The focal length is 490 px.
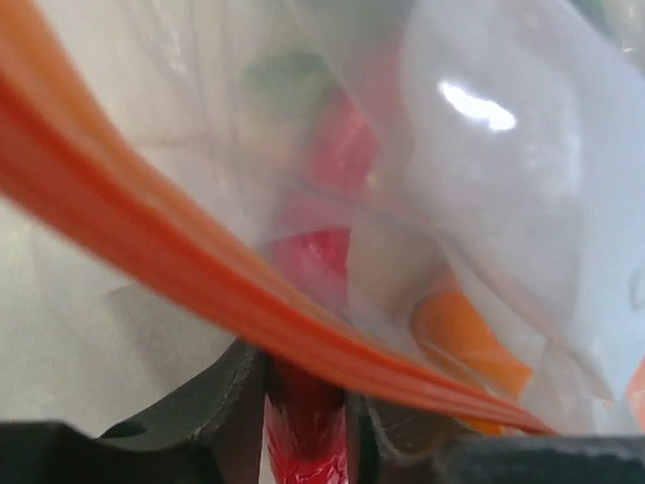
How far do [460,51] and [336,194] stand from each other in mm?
59

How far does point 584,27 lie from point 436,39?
57mm

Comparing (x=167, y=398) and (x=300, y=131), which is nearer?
(x=167, y=398)

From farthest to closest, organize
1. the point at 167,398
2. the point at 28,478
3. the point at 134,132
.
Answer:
1. the point at 134,132
2. the point at 167,398
3. the point at 28,478

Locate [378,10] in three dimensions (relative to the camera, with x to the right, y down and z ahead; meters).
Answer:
(0.016, -0.067, 0.142)

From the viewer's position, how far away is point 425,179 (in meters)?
0.15

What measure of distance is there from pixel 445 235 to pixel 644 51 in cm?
10.3

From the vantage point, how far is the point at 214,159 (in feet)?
0.45

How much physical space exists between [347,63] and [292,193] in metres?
0.04

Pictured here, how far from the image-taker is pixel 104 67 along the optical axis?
12.2 centimetres

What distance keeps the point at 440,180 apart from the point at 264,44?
0.218 feet

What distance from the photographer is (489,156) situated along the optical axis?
0.16m

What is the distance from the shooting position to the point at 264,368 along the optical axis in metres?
0.12

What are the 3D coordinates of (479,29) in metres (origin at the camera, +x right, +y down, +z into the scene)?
(0.049, -0.066, 0.152)

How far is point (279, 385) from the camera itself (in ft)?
0.42

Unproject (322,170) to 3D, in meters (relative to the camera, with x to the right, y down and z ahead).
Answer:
(0.000, -0.021, 0.143)

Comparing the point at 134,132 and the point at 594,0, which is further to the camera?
the point at 594,0

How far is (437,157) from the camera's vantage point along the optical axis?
154mm

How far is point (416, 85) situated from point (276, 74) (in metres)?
0.04

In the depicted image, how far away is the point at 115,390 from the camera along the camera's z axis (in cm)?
14.3

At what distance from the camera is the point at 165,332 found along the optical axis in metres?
0.14

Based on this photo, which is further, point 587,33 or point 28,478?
point 587,33

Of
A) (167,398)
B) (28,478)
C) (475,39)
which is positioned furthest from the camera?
(475,39)
